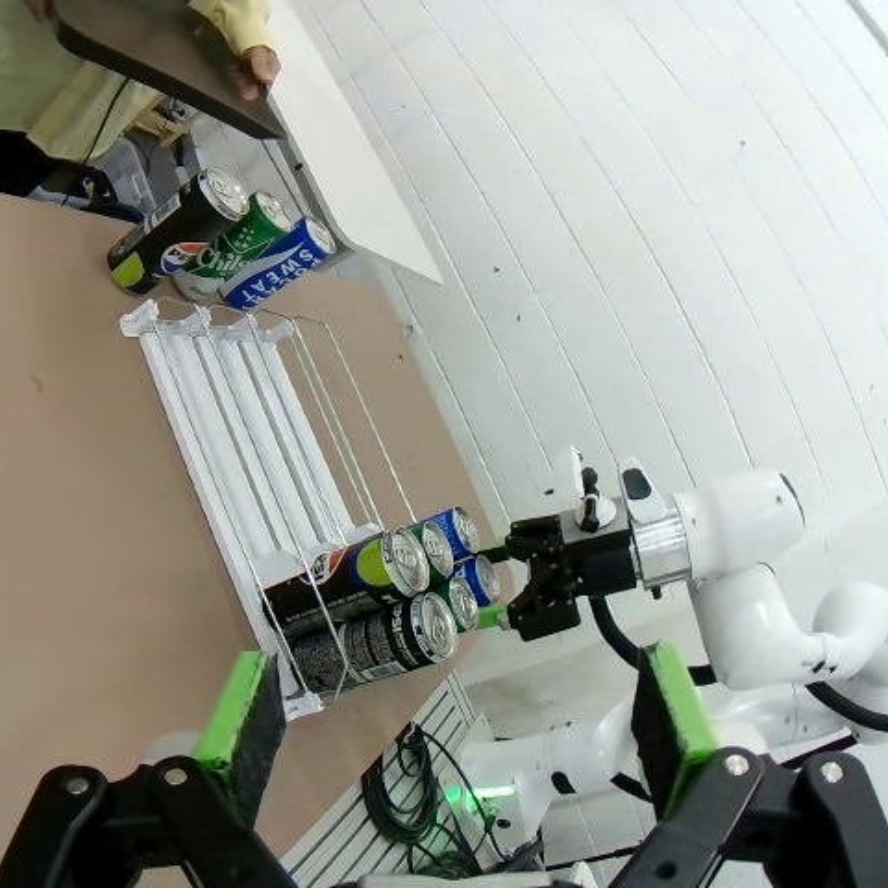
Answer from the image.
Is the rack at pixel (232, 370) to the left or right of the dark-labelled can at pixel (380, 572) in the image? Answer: Left.
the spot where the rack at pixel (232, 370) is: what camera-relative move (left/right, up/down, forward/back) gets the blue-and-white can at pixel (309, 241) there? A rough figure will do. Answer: Left 8 centimeters, then down 13 centimeters, then forward 0 centimeters.
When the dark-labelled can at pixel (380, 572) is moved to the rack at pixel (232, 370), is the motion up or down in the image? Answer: Up.
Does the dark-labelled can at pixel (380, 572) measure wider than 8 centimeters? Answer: No.
